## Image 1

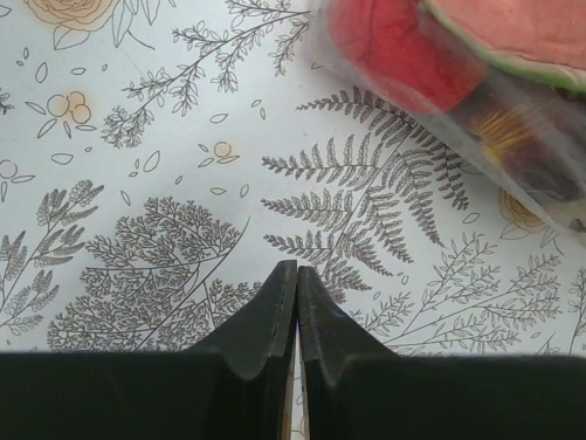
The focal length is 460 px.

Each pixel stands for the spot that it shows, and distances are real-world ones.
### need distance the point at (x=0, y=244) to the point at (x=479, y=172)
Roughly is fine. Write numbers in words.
Twenty-three centimetres

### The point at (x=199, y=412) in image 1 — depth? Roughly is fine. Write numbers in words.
Three centimetres

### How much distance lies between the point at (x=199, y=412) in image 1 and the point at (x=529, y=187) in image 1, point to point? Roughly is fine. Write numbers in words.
Eighteen centimetres

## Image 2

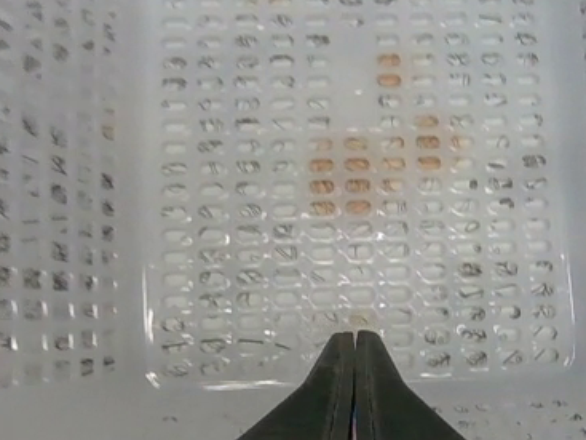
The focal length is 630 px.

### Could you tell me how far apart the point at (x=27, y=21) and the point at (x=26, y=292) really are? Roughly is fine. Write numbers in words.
Nine centimetres

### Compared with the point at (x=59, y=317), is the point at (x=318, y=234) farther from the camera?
Yes

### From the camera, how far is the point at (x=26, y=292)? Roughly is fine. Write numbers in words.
Twenty-one centimetres

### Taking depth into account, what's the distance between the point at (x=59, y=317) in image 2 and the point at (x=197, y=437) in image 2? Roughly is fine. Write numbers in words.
Seven centimetres

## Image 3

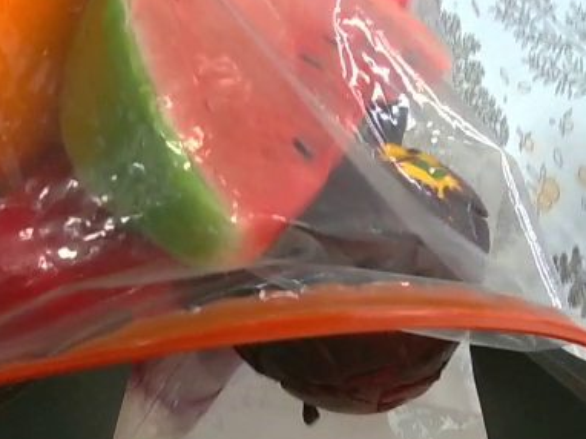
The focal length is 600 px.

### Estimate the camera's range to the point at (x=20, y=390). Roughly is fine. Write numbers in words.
Nine centimetres

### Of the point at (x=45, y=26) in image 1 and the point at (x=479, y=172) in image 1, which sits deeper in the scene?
The point at (x=479, y=172) in image 1

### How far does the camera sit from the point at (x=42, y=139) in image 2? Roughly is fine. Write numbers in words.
Twenty-three centimetres

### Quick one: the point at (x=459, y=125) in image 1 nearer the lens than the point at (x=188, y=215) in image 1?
Yes

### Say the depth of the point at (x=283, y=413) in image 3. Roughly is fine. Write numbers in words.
Twenty-two centimetres

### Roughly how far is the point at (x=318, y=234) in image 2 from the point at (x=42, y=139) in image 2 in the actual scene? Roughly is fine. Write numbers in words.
Twelve centimetres

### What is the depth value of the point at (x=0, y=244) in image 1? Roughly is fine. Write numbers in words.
Twenty-one centimetres

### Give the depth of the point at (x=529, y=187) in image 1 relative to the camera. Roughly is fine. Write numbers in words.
Eighteen centimetres

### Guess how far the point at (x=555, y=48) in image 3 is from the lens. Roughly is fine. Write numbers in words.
Thirty-one centimetres

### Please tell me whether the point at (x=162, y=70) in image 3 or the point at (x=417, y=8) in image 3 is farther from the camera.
The point at (x=417, y=8) in image 3

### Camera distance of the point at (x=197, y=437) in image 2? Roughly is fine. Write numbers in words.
Twenty-four centimetres

